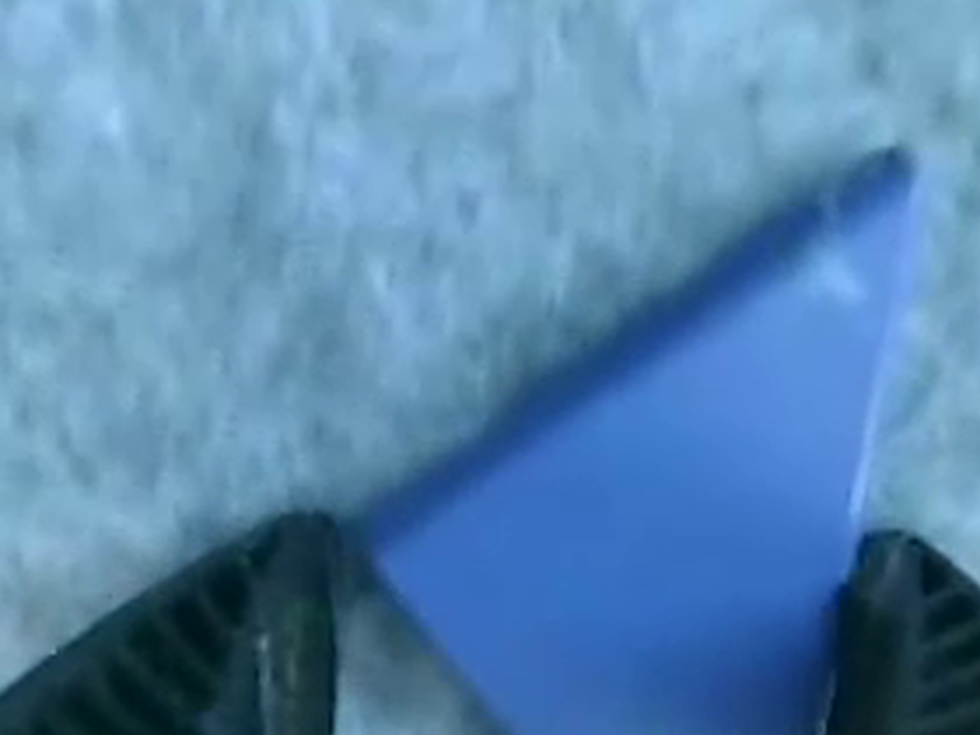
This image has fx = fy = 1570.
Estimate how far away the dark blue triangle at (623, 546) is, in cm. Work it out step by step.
Physical size ≈ 3.2 cm
Edge pixels: (387, 498), (836, 591)
Apparent size = √((836 − 387)² + (591 − 498)²) = 459 px
Distance = focal length × physical size / apparent size = 1570 × 3.2 / 459 = 10.9 cm
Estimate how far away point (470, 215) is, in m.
0.11
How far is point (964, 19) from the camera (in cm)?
10.7
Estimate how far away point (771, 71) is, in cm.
10.8
